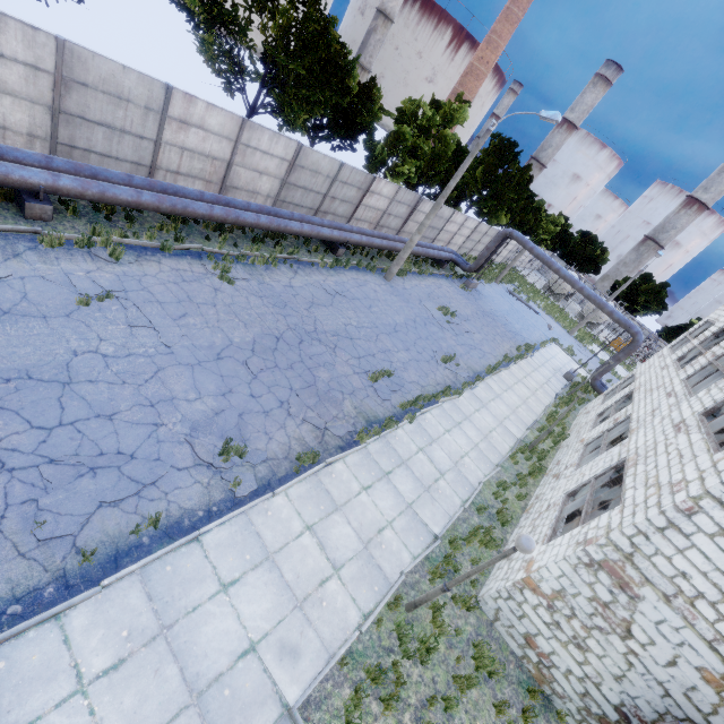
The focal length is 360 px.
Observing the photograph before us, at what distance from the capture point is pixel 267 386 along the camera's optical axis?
10.1 meters

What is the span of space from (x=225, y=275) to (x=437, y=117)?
1948 centimetres

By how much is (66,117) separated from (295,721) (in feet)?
52.8

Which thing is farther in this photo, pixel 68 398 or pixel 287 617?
pixel 68 398

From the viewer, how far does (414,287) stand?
74.2 feet

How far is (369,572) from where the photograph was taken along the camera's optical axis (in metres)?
7.81

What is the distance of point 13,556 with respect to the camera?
515 centimetres

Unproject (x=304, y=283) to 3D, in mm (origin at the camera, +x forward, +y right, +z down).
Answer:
(15430, -2435, -3351)

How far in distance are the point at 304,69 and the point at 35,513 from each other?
18.4 metres

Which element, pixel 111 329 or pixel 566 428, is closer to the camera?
pixel 111 329

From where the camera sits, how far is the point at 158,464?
7031 millimetres

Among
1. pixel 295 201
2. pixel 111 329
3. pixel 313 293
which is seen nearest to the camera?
pixel 111 329

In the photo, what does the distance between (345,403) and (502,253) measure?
138 ft

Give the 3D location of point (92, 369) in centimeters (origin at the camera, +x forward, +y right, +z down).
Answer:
(772, -575, 16)

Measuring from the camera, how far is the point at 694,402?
960 centimetres

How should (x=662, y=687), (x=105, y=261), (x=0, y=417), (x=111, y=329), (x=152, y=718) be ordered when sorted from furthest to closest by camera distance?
(x=105, y=261)
(x=111, y=329)
(x=662, y=687)
(x=0, y=417)
(x=152, y=718)

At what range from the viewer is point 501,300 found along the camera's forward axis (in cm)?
3309

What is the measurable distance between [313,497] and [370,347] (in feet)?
24.1

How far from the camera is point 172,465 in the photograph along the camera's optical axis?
284 inches

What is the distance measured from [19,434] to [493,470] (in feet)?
42.5

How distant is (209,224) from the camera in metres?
14.3

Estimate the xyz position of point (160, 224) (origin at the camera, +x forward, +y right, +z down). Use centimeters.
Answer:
(1242, -693, -472)

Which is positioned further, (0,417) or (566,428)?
(566,428)
